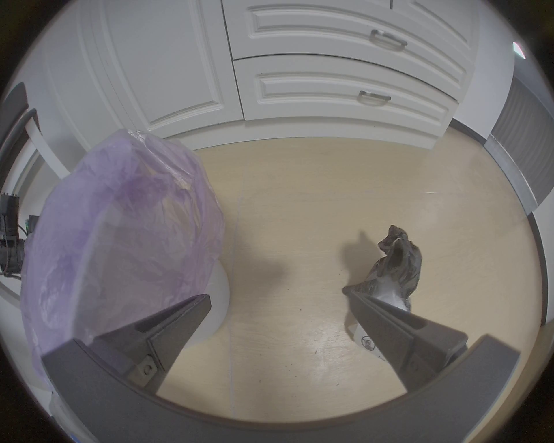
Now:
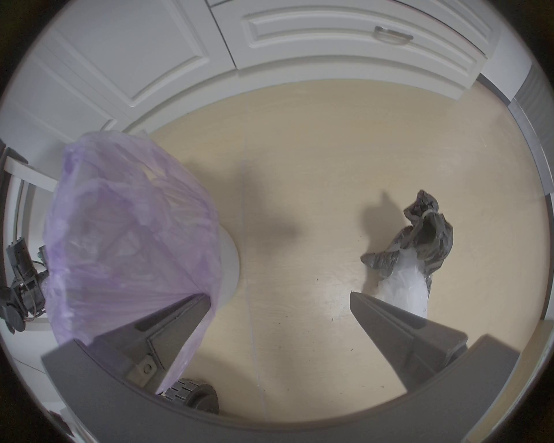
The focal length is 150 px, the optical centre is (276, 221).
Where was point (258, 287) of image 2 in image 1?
[242, 316]
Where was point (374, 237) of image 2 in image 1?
[354, 271]
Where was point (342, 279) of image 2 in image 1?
[325, 310]
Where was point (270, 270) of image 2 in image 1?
[255, 299]
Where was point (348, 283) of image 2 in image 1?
[330, 314]
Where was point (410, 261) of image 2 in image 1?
[387, 287]
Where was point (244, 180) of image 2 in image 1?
[238, 216]
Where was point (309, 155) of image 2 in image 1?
[297, 199]
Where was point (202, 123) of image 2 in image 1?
[207, 161]
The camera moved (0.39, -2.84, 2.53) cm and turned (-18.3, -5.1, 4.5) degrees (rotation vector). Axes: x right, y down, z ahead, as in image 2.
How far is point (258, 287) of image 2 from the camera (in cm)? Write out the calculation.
In image 1: (242, 316)
Lens distortion: too large to triangulate
Depth ≈ 24.7 cm
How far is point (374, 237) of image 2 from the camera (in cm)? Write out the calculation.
In image 1: (354, 271)
Lens distortion: too large to triangulate
Depth ≈ 22.6 cm
